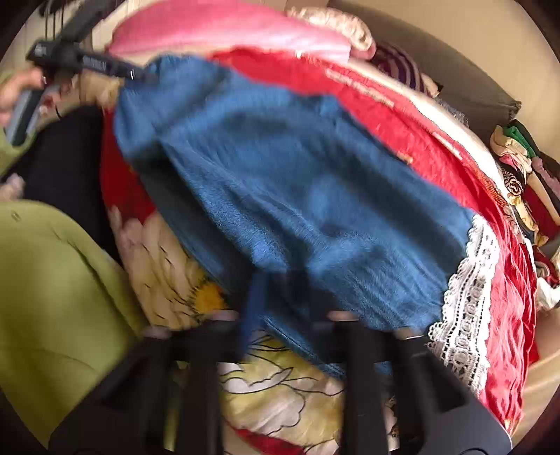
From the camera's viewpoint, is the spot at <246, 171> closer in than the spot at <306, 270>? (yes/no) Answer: No
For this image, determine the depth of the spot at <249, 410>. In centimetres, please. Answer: 7.8 centimeters
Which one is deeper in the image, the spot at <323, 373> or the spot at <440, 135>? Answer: The spot at <440, 135>
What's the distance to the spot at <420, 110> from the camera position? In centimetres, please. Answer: 56.6 centimeters
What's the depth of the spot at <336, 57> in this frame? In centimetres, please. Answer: 78.8 centimeters
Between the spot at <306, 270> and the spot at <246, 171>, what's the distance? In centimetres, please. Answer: 8.1 centimeters
